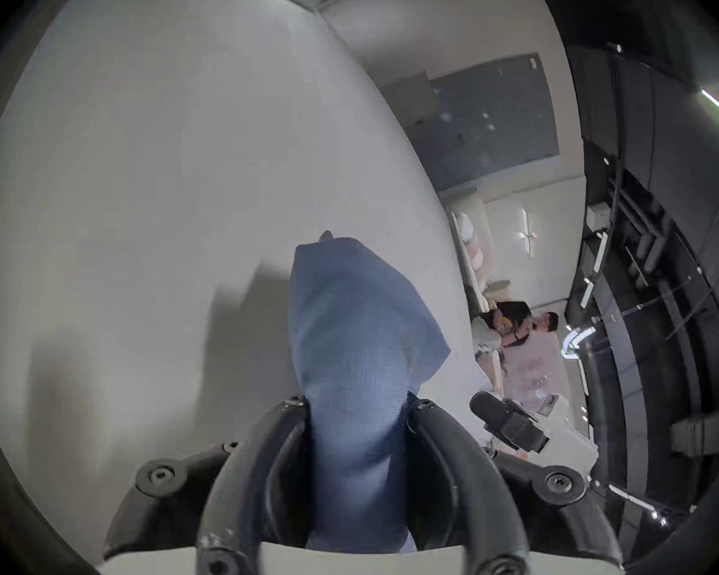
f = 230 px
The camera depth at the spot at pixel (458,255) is 2.413 meters.
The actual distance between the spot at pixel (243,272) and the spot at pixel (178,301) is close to 0.047 meters.
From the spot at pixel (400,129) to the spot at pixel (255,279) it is 1.144 meters.
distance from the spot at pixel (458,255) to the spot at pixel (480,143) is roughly 1.490 meters
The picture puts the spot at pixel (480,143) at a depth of 2.276 meters.
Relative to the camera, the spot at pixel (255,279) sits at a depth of 0.144 meters.
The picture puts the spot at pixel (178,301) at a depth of 0.097 meters.
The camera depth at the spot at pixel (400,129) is 0.957 meters.
